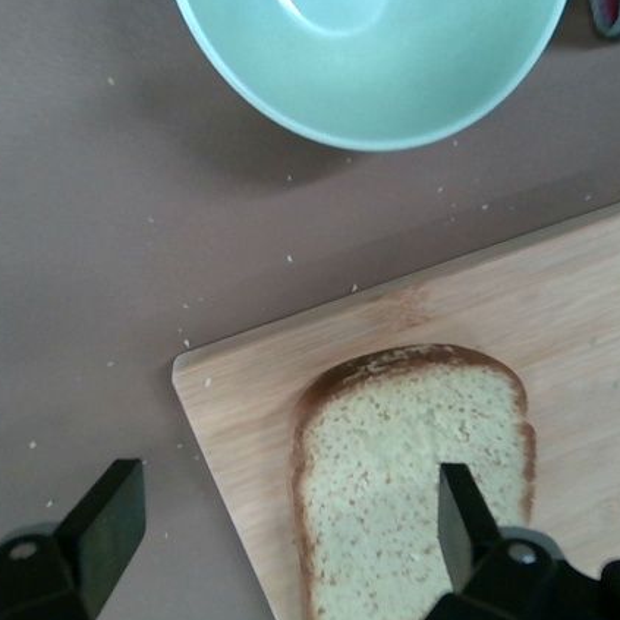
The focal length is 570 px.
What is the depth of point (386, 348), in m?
0.239
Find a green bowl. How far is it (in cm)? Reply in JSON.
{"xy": [367, 25], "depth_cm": 20.0}
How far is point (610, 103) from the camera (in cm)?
24.2
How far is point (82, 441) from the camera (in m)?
0.235
